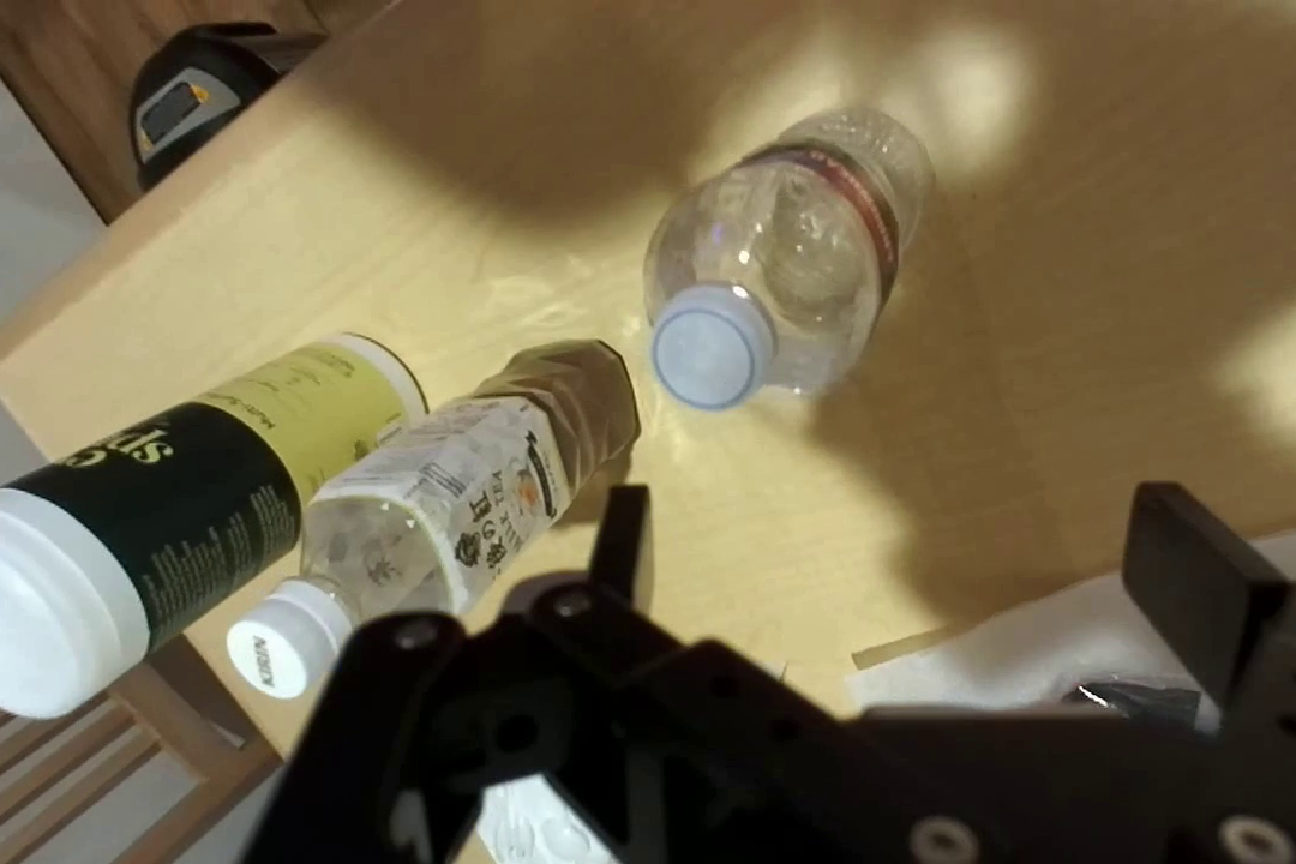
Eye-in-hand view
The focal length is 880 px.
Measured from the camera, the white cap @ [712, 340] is 19.5 cm away.
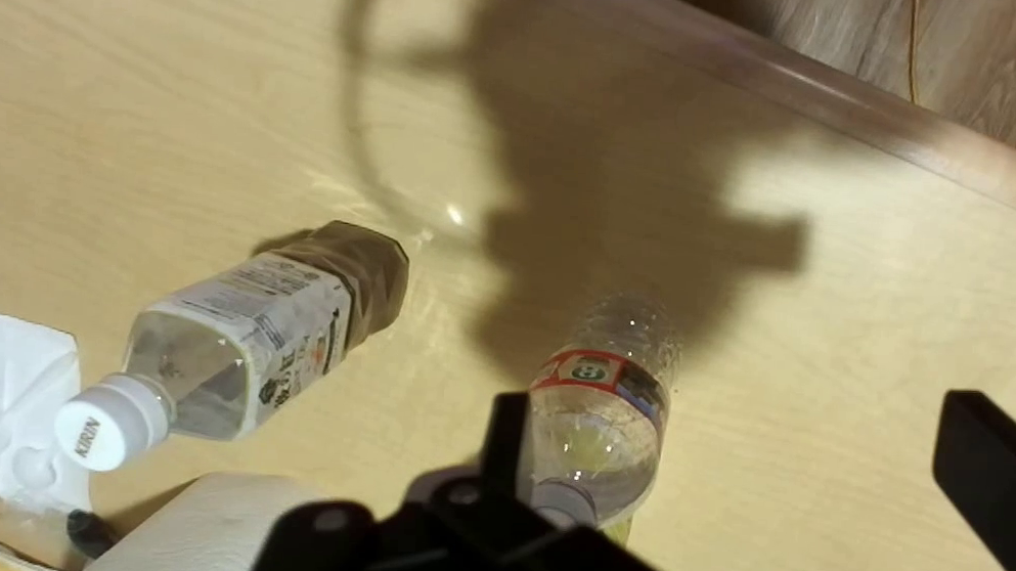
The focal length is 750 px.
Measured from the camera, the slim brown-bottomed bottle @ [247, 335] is 31.6 cm away.
